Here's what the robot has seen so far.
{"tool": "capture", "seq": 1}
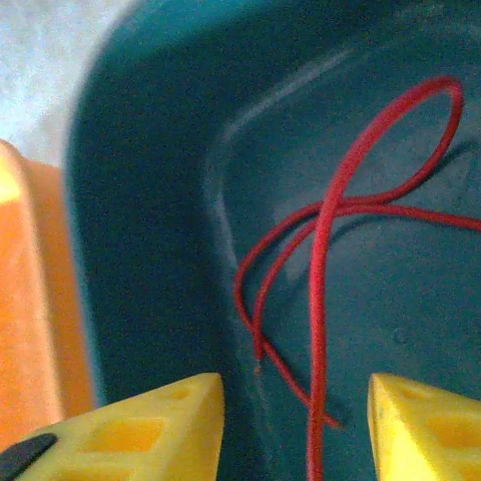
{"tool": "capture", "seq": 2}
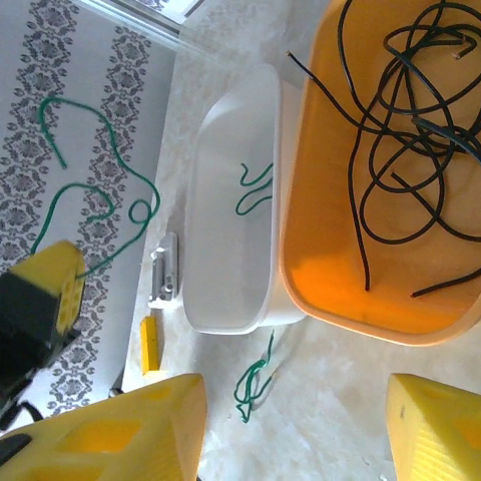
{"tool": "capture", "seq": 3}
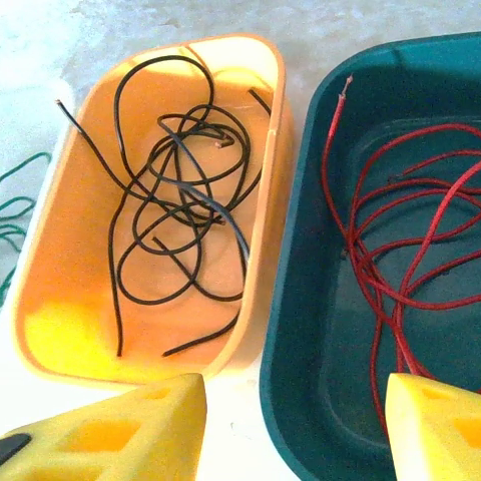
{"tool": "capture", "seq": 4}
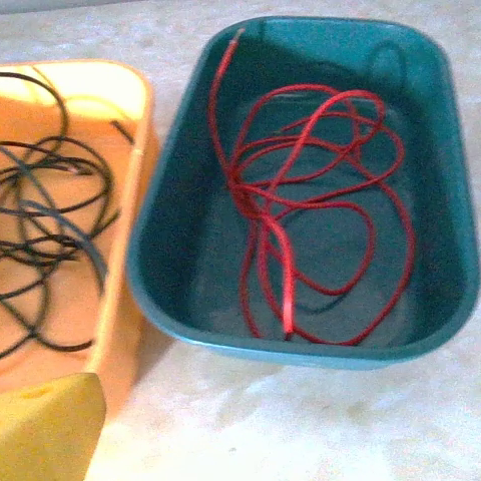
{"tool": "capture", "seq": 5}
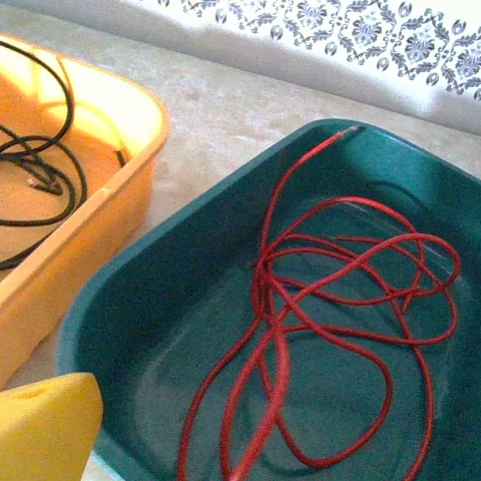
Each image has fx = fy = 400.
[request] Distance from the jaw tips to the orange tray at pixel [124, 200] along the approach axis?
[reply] 11.4cm
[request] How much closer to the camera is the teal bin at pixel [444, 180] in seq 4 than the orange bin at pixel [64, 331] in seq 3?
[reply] 4.9cm
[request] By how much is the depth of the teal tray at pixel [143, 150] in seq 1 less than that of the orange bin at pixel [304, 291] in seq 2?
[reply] 12.4cm
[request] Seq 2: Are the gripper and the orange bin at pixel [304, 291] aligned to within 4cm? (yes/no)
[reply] no
